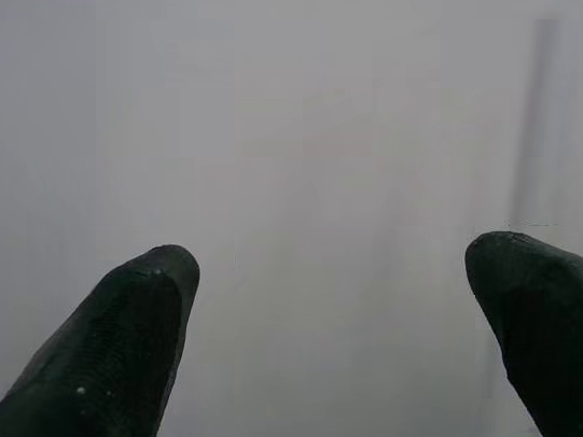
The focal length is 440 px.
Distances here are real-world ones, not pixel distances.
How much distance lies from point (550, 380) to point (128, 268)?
0.242ft

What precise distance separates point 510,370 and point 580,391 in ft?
0.069

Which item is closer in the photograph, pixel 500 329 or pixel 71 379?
pixel 71 379

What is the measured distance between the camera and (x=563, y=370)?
6.8cm

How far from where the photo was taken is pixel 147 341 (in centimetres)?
7.4

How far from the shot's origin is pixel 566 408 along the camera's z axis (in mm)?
68

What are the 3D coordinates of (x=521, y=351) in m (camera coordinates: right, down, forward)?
(0.041, 0.024, 0.080)

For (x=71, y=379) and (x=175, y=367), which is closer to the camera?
(x=71, y=379)

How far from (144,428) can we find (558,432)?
66mm

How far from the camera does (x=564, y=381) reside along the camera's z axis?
0.224ft

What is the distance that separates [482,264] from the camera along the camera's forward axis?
94 millimetres

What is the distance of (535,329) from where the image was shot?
7.5 cm

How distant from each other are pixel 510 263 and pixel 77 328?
76 millimetres

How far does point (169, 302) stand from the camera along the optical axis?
0.082m

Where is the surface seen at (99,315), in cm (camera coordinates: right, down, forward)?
(-3.0, 1.5, 7.0)

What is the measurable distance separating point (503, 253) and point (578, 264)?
0.016 metres

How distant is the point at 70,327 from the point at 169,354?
0.78 inches

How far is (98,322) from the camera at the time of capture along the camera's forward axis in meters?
0.069

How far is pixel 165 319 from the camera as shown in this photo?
80 mm

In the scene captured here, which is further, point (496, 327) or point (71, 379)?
point (496, 327)

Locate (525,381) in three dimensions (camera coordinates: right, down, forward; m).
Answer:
(0.042, 0.029, 0.079)
